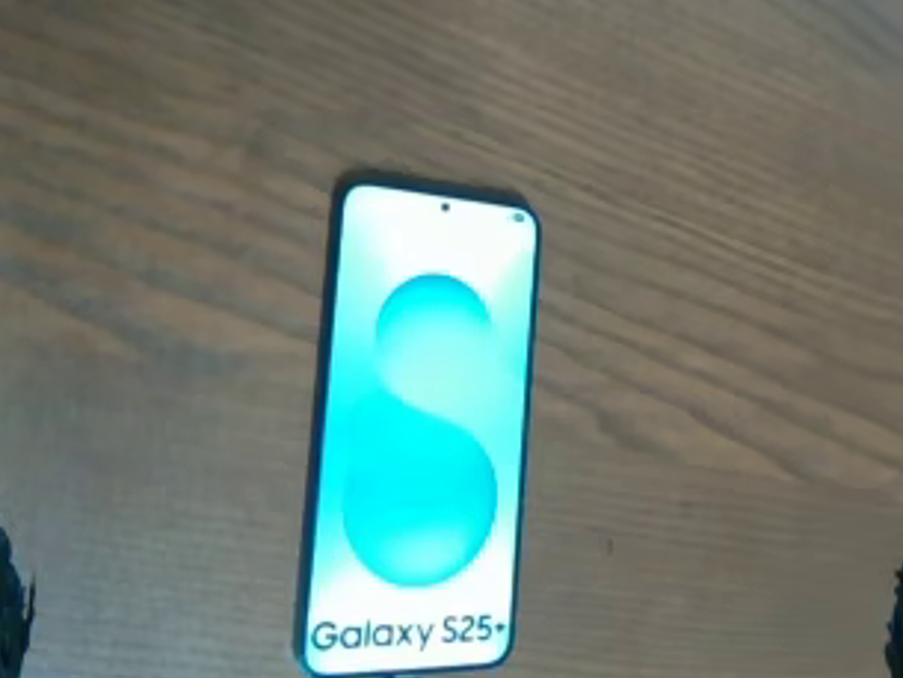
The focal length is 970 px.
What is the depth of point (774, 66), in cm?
41.1
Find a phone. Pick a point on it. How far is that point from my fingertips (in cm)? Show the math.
Where the fingertips would meet: at (447, 605), depth: about 9.5 cm
Phone: at (427, 336), depth: about 31.8 cm
Forward = object depth - fingertip depth = 31.8 - 9.5 = 22.3 cm
Right of the fingertips: about -0.9 cm
Down from the fingertips: about -1.0 cm
Distance = sqrt(forward^2 + right^2 + down^2) = sqrt(22.3^2 + (-0.9)^2 + (-1.0)^2) = 22.3 cm
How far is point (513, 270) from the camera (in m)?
0.334
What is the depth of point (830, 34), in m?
0.428
